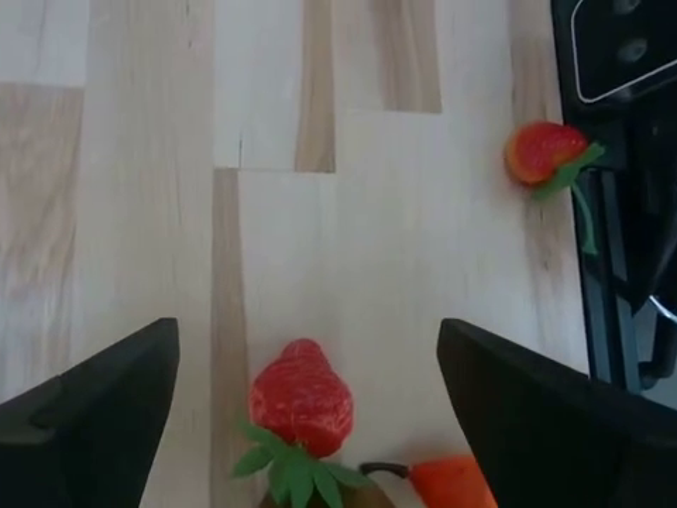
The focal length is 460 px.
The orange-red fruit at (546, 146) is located 11.8 cm from the end effector's fingertips.
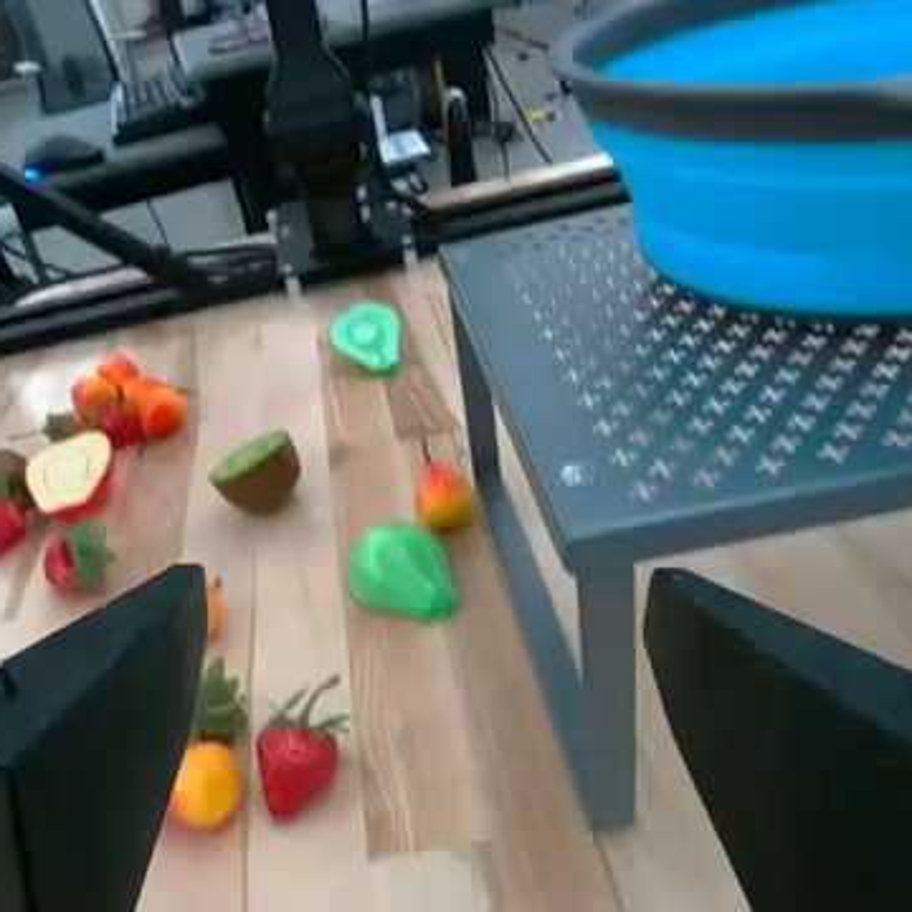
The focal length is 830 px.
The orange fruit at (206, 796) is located 22.8 cm from the end effector's fingertips.
